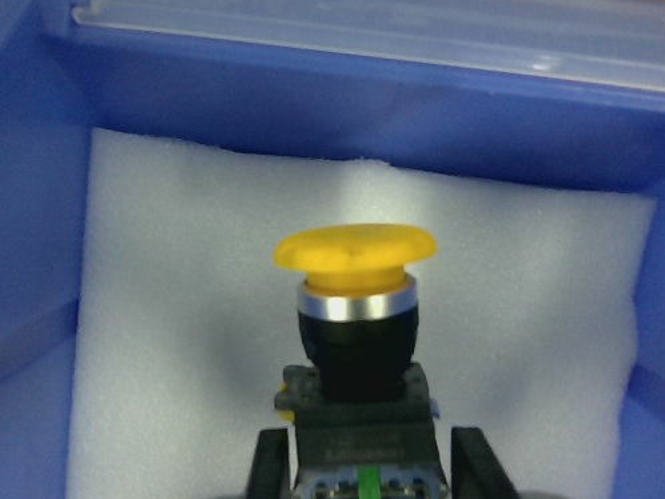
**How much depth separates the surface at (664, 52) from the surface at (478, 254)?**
3.5 cm.

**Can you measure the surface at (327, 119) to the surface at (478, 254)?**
It's about 6.3 cm.

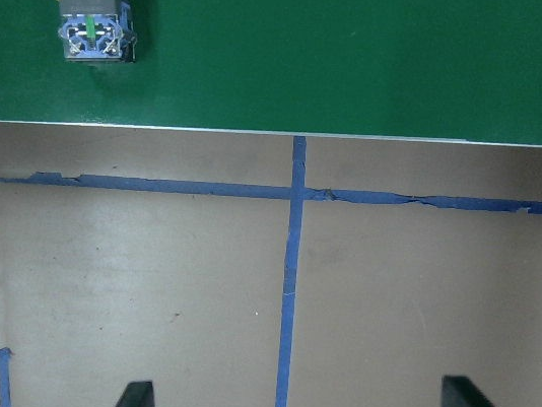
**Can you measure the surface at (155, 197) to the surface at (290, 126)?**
It's about 14.1 cm.

